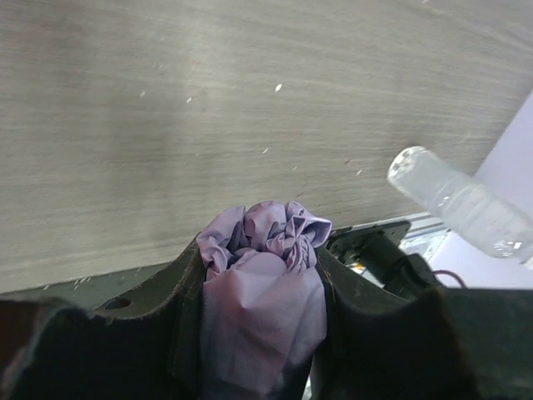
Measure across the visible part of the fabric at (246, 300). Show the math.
True size ≈ 3.3 cm
Edge pixels: (203, 300), (324, 300)
Apparent size = 324 - 203 = 121 px
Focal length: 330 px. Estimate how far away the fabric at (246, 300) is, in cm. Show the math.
Distance from the camera = focal length · true size / apparent size = 330 · 3.3 / 121 = 9.0 cm
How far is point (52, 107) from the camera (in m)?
0.206
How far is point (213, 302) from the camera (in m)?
0.089
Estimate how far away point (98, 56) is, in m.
0.203
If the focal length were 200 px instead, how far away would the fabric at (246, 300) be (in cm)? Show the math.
Distance from the camera = focal length · true size / apparent size = 200 · 3.3 / 121 = 5.5 cm
